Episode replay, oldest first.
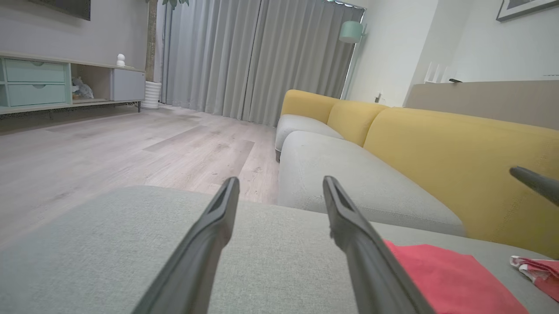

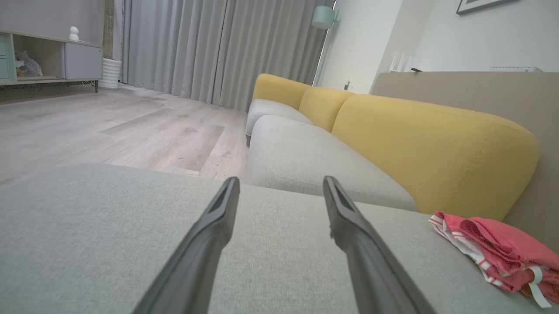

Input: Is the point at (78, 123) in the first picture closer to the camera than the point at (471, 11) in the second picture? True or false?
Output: False
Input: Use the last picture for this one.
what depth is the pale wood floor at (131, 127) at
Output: Roughly 1.60 meters
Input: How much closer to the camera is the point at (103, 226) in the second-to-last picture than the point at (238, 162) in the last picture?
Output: 1.22 meters
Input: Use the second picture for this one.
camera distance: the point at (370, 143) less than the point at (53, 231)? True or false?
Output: False
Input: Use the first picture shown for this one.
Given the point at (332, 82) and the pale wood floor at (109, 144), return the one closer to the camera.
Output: The pale wood floor at (109, 144)
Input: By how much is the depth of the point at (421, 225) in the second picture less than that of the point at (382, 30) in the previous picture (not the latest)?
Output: 1.96 meters
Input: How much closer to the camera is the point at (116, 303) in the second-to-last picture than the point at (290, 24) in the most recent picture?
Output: 3.00 meters
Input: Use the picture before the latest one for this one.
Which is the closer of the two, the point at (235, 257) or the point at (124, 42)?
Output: The point at (235, 257)
